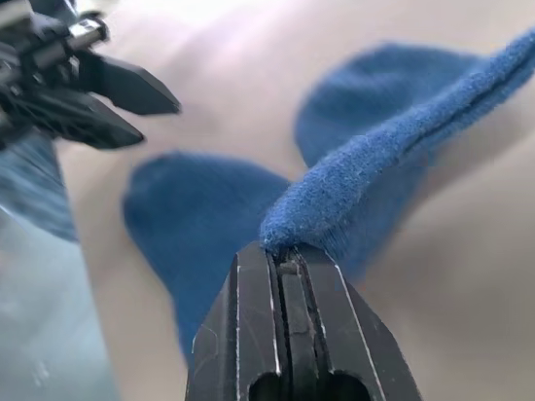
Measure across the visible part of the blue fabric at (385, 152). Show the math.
Real span ≈ 18.1 cm
Edges: (155, 269), (525, 81)
Span in the image = √((525 − 155)² + (269 − 81)²) = 415 px
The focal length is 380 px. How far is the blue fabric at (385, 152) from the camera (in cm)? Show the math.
Depth = focal length × real span / span in the image = 380 × 18.1 / 415 = 16.6 cm
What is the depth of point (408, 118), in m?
0.13
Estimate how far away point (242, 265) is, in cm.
7.6
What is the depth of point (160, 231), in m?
0.20
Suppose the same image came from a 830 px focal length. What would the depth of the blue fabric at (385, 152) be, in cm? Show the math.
Depth = focal length × real span / span in the image = 830 × 18.1 / 415 = 36.2 cm
